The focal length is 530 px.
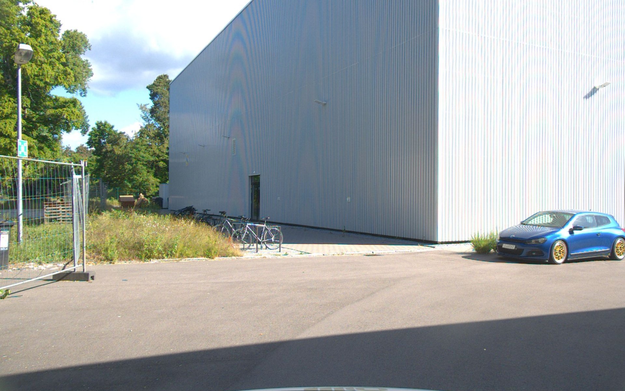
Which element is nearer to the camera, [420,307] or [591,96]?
[420,307]

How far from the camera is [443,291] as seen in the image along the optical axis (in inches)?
353

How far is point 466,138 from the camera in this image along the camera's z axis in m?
18.8

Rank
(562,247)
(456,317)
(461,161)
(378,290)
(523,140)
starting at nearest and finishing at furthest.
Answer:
(456,317)
(378,290)
(562,247)
(461,161)
(523,140)

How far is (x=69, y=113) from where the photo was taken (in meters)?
46.1

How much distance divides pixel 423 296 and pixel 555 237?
23.0 feet

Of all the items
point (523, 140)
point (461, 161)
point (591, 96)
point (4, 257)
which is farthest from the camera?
point (591, 96)

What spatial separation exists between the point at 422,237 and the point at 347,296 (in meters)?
11.4

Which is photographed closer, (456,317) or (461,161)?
(456,317)

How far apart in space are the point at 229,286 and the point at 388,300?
2.73 meters

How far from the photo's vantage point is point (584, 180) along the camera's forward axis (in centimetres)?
2151

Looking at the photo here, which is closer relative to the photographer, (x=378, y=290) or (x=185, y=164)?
(x=378, y=290)

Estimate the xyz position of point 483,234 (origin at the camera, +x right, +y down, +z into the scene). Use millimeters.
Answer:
(6051, 1451, 19114)

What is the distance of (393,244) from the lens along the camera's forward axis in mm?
18506

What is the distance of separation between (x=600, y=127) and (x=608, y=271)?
1135 cm

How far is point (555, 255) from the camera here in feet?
45.2

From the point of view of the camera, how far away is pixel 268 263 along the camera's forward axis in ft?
42.2

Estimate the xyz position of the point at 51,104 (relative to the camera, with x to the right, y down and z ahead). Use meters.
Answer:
(-23.91, -7.49, 47.21)

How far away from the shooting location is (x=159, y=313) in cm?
683

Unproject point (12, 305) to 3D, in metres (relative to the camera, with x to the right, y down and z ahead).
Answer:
(-4.27, 1.50, 7.35)

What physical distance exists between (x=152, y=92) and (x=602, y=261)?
73.9 metres

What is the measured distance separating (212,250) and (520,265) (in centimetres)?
804

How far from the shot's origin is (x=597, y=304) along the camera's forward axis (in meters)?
8.41
